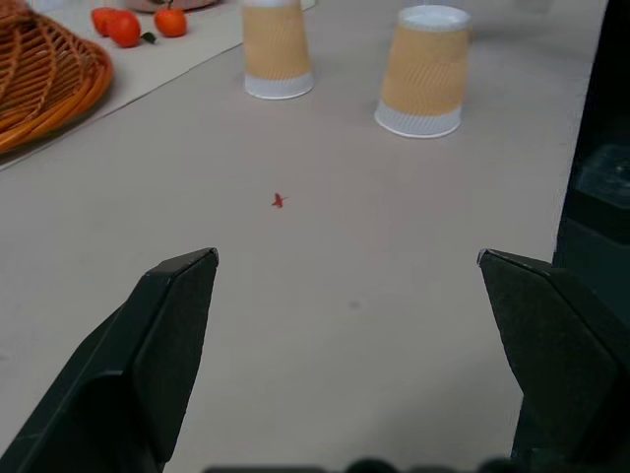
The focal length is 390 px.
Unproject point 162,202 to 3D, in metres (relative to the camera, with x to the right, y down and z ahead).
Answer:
(-0.105, -0.024, 0.269)

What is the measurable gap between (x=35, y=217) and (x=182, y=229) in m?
0.106

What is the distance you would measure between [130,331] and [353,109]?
1.074 ft

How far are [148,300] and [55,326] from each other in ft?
0.564

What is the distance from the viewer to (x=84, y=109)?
34.0 cm

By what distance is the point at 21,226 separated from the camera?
0.840ft

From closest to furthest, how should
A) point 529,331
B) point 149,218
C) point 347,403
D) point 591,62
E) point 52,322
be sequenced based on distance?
point 529,331 < point 347,403 < point 52,322 < point 149,218 < point 591,62

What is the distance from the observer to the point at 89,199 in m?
0.274

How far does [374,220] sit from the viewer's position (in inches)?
9.89

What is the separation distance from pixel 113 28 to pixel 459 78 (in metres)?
0.414

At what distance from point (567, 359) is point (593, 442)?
1.3 centimetres

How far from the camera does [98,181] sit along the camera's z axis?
28.8 centimetres

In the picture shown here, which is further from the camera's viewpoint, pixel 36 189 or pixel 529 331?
pixel 36 189

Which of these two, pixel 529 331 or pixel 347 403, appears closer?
pixel 529 331

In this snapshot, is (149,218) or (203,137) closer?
(149,218)

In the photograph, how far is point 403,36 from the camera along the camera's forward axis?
0.945ft

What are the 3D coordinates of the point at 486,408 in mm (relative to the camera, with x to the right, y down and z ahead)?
(73, 73, 163)

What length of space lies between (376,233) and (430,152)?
103 mm

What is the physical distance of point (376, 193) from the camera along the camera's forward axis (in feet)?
0.887

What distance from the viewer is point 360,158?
0.990ft

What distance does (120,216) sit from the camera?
26.1 centimetres

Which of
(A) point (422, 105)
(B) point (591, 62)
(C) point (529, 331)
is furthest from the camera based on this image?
(B) point (591, 62)

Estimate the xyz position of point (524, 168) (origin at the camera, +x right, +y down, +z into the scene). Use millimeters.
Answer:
(155, -51, 286)
